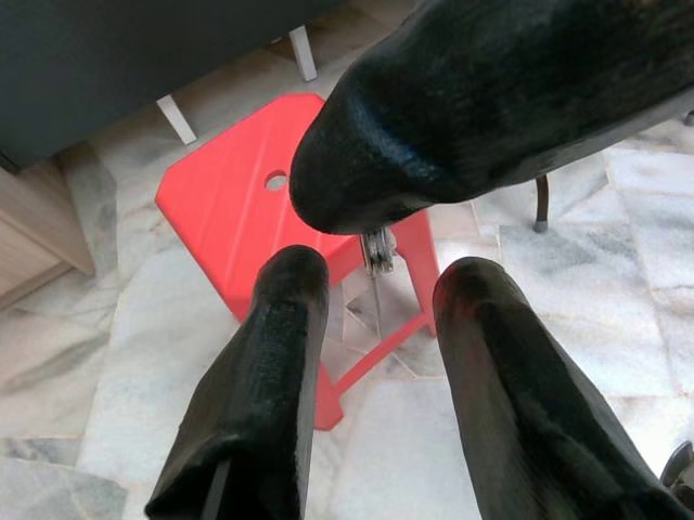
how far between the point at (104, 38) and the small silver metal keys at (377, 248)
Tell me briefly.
About 1033 millimeters, straight-line.
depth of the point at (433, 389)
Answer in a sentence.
It's 826 millimeters away.
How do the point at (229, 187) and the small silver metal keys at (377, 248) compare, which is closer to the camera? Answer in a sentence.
That would be the small silver metal keys at (377, 248).
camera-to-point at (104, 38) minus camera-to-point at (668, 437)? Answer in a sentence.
The gap is 158 millimeters.
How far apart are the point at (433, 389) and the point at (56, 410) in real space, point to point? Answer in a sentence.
That's roughly 788 millimeters.
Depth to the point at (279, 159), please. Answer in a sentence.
I'd say 568 millimeters.
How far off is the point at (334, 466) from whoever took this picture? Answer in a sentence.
The camera is 785 millimeters from the point at (334, 466).
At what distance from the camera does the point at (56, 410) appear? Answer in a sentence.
It's roughly 926 millimeters from the lens.
